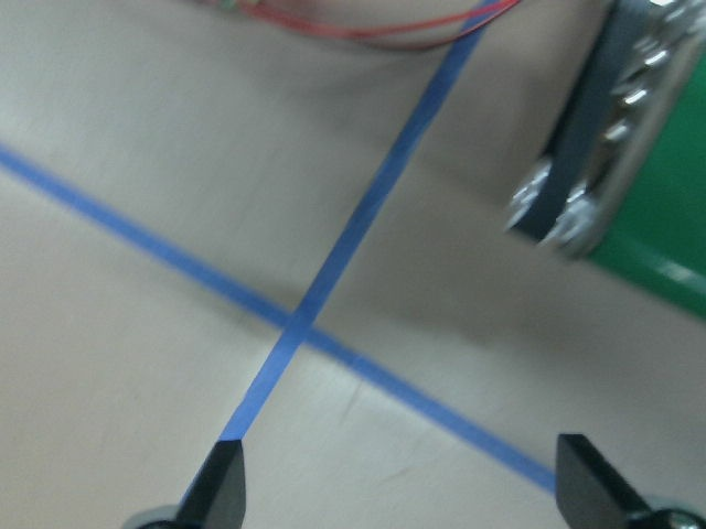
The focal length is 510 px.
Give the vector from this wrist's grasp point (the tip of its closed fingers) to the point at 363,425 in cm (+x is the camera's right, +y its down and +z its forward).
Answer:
(-0.9, 1.9, 8.4)

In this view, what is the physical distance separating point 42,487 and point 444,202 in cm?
24.5

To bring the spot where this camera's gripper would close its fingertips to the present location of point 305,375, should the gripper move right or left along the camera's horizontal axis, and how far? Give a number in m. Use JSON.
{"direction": "left", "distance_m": 0.037}

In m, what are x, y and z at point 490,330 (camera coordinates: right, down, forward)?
(0.062, 0.031, 0.238)

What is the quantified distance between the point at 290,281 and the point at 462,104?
0.116 m

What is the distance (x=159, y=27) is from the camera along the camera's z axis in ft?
0.813

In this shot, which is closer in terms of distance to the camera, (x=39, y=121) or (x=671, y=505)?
(x=671, y=505)

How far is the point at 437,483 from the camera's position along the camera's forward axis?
24.1 cm

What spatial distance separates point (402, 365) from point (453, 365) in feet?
0.080

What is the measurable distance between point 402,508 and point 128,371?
0.492 feet

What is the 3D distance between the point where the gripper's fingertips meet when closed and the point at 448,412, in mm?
87

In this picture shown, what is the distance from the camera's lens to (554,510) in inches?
9.32

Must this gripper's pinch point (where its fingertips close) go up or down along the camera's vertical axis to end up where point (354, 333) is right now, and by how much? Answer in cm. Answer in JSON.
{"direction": "up", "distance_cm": 2.5}

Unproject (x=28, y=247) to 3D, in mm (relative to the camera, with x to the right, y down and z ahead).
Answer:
(-165, -8, 255)

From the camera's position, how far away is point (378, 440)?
0.801ft

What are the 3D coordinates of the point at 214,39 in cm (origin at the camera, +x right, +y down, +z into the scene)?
(-6.9, -10.8, 24.6)

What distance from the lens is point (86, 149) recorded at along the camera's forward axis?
255 millimetres

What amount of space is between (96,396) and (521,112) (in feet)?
0.817

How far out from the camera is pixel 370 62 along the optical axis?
0.239 m

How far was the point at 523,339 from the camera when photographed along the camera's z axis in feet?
0.778

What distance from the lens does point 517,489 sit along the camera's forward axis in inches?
9.33

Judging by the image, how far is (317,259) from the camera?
9.58 inches

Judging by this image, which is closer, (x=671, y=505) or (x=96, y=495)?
(x=671, y=505)

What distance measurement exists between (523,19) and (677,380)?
0.591ft
